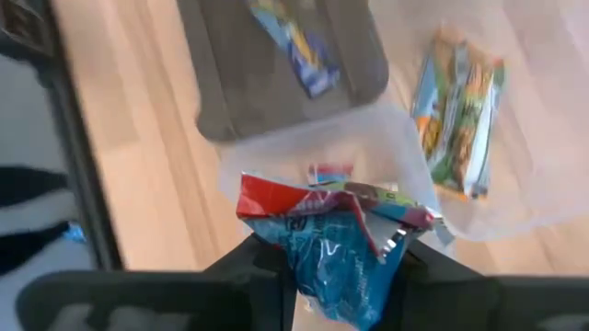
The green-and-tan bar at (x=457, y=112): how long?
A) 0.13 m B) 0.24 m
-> A
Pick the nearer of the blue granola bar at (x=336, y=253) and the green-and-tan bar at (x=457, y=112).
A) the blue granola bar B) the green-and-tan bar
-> A
